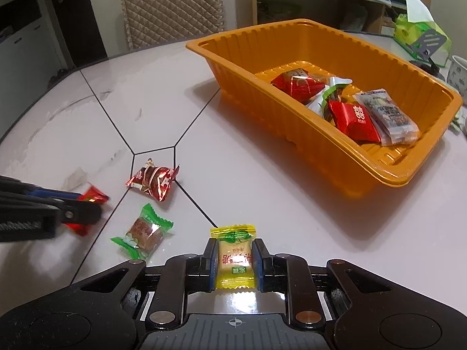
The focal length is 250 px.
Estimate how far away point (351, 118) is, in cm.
21.2
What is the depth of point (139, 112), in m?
0.30
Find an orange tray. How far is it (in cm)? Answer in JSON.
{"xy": [362, 154], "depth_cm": 13.6}
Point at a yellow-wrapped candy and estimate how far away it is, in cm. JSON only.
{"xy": [234, 260], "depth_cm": 13.9}
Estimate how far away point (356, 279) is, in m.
0.08
